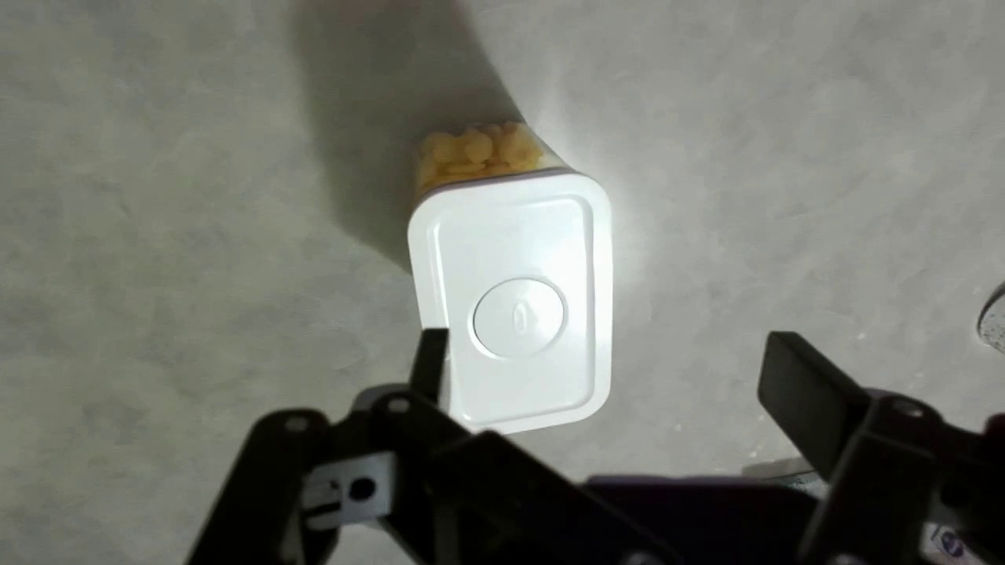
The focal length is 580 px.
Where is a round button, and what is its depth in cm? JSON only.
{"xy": [521, 308], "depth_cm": 31.8}
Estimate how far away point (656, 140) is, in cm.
45.5
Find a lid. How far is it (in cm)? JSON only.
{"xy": [511, 232], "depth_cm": 29.6}
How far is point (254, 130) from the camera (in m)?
0.405
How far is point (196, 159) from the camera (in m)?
0.408
